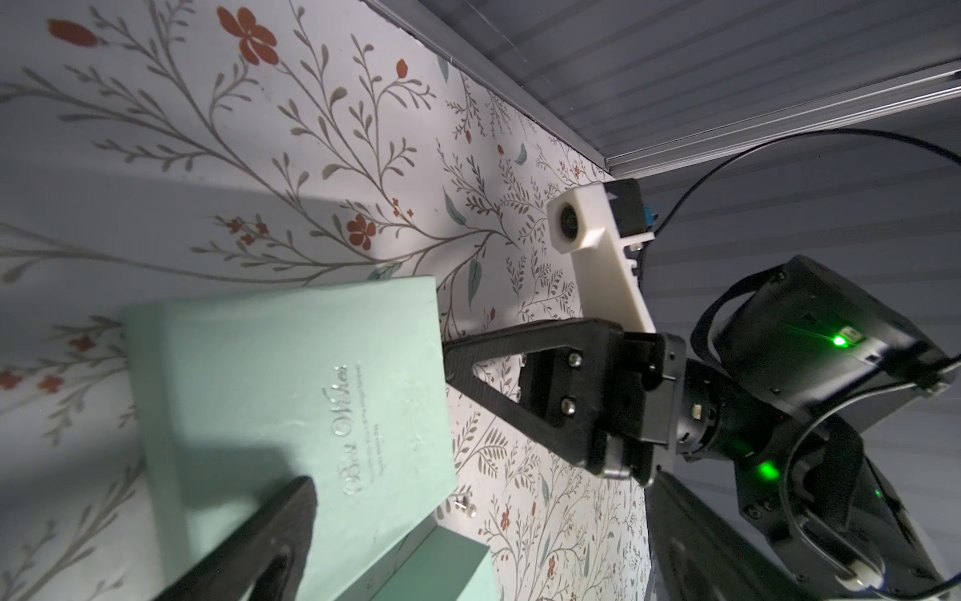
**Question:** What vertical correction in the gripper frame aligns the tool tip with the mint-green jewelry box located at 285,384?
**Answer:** 1.0 inches up.

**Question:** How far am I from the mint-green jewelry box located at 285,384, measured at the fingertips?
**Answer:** 2.4 inches.

